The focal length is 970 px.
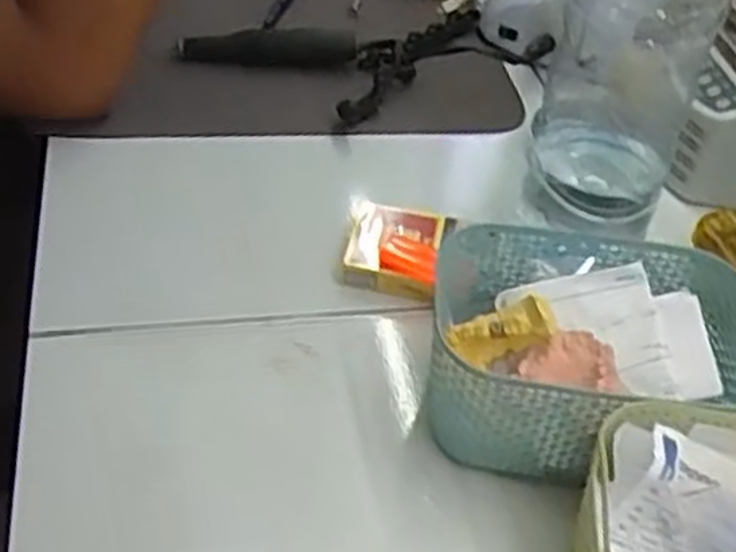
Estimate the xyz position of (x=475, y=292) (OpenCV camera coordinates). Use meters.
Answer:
(0.063, 0.010, 0.571)

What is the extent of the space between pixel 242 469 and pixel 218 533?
0.041 metres

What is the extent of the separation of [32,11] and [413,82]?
30.1cm

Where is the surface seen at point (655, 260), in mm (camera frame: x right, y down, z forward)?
(162, -9, 550)

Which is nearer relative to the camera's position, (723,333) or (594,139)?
(723,333)

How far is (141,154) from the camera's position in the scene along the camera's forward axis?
2.338ft

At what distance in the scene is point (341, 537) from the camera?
0.565 m

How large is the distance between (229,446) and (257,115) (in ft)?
0.932

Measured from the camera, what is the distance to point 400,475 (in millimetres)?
557

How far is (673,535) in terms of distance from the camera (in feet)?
1.489

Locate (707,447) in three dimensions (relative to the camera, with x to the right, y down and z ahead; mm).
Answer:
(162, 82, 467)

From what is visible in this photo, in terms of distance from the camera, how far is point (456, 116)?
0.772 metres

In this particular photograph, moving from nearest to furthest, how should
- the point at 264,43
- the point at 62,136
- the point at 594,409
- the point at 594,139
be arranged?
the point at 594,409 → the point at 594,139 → the point at 62,136 → the point at 264,43

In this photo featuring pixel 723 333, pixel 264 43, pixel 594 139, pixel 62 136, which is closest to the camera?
pixel 723 333

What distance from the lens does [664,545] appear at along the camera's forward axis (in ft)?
1.465

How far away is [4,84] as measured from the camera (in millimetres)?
706

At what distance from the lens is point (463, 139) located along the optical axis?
2.495ft

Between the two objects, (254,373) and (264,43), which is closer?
(254,373)

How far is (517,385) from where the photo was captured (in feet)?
1.512

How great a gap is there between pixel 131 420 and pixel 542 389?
259 mm

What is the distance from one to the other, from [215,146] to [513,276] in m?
0.273

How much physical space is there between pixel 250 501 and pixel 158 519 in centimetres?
5.7

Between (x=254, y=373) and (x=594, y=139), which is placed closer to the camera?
(x=254, y=373)
